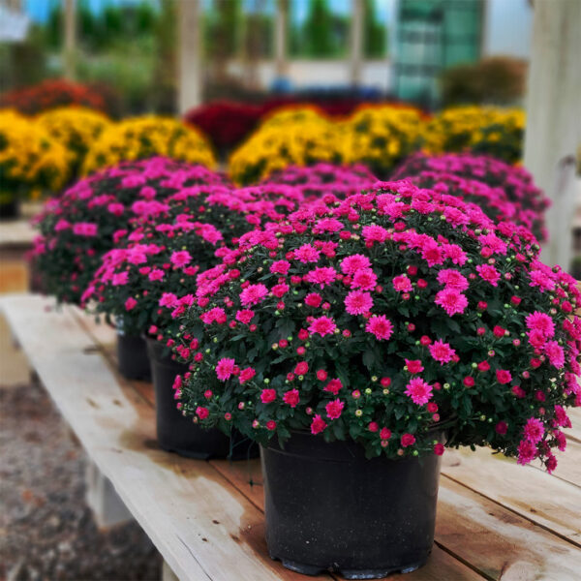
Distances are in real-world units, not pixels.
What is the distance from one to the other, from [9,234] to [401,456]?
401cm

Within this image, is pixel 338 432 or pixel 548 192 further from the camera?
pixel 548 192

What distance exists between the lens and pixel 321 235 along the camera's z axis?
1632 mm

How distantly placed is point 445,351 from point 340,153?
4030 mm

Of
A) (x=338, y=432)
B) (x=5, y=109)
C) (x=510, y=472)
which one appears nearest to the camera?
(x=338, y=432)

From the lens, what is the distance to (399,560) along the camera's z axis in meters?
1.56

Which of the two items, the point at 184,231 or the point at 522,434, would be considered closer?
the point at 522,434

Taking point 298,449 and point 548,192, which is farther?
point 548,192

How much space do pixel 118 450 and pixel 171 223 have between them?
2.01 ft

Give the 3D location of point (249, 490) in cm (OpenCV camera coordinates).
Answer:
(-9, 45, 194)

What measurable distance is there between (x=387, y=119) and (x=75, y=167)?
2.84 meters

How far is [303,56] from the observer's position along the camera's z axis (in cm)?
3431

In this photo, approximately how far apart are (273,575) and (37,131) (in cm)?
480

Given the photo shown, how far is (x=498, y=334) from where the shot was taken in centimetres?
143

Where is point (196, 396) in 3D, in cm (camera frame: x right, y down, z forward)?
(-17, 20, 161)

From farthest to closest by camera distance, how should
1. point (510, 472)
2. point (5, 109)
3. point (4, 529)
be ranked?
point (5, 109) > point (4, 529) > point (510, 472)

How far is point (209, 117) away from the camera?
9.91 m

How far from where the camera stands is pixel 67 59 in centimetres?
1580

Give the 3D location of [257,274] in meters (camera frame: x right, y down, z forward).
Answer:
(-0.06, -0.03, 1.67)

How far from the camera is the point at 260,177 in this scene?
16.7ft

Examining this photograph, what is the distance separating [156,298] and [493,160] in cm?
185

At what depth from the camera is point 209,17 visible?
31656mm

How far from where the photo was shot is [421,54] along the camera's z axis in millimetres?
24000
